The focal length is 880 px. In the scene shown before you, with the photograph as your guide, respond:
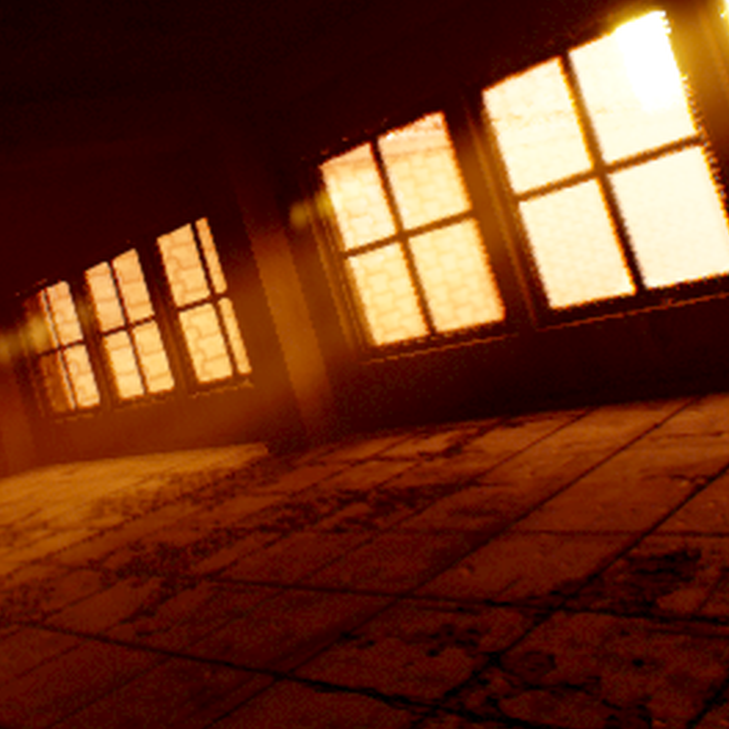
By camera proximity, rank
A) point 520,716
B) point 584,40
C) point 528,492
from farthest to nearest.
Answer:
point 584,40 → point 528,492 → point 520,716

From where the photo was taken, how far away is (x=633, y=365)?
5.19 m

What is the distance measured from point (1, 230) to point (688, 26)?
23.6 ft

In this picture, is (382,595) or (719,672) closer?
(719,672)

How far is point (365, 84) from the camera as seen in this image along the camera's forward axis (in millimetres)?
5774

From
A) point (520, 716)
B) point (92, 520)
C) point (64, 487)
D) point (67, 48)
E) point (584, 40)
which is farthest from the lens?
point (64, 487)

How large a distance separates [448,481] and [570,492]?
769 millimetres

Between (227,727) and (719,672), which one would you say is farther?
(227,727)

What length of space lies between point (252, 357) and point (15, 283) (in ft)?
14.8

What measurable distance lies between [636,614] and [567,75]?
11.1 feet

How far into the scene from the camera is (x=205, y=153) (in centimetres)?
626

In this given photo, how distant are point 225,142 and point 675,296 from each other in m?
3.10

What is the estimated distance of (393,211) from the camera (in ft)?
19.8

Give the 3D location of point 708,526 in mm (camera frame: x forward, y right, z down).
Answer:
(3025, 1013, 467)

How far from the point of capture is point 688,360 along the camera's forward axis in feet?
16.4

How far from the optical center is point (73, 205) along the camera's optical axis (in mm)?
8191

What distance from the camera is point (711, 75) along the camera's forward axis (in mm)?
4506

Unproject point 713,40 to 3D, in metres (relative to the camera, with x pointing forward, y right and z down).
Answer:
(4.50, 1.66, -1.60)

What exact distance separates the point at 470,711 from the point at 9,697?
1660 millimetres

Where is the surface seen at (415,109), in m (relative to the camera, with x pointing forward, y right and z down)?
(5.66, 0.30, -1.66)

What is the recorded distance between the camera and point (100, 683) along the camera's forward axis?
2920 millimetres

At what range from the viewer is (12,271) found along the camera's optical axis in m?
9.59

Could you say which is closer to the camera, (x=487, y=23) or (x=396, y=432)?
(x=487, y=23)
